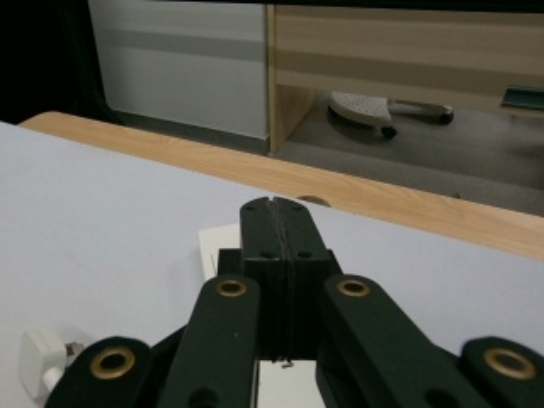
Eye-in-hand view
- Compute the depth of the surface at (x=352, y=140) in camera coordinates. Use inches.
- 71.2 inches.
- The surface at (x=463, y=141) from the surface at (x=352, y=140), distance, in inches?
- 19.7 inches.
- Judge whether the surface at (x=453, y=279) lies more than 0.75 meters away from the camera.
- No.
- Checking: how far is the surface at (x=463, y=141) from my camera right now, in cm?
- 179.1 centimeters.
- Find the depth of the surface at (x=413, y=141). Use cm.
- 178.4 centimeters.
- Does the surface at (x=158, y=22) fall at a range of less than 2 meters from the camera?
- Yes.
